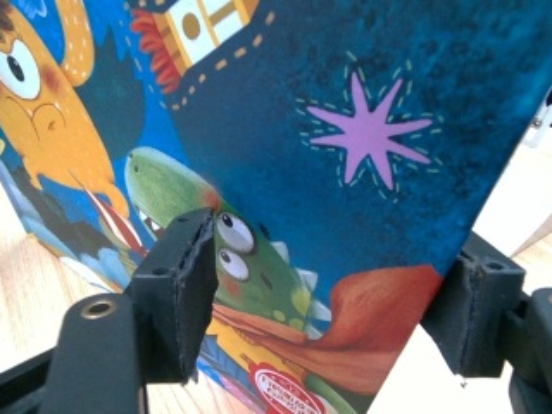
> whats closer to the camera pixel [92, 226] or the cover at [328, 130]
The cover at [328, 130].
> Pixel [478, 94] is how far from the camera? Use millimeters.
54 millimeters.
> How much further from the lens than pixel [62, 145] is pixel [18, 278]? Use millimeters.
64 millimeters.
